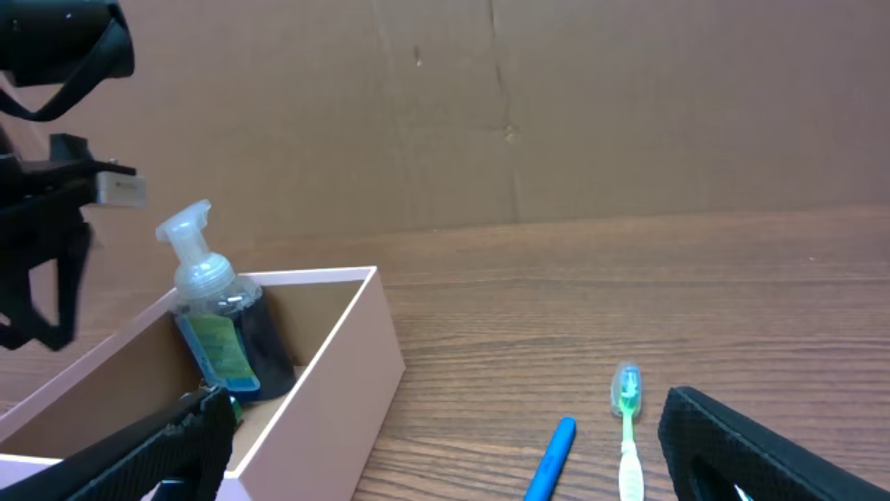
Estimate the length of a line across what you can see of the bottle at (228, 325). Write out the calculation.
True size ≈ 16.8 cm
Edges: (173, 218), (266, 398)
Size in pixels = √((266 - 173)² + (398 - 218)²) = 203 px
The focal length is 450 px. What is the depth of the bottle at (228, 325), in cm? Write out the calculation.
Distance from the camera = focal length × true size / size in pixels = 450 × 16.8 / 203 = 37.2 cm
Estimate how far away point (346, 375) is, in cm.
29.3
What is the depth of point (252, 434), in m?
0.357
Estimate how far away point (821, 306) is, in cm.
37.1
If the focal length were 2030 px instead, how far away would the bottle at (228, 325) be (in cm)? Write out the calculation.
Distance from the camera = focal length × true size / size in pixels = 2030 × 16.8 / 203 = 168.0 cm
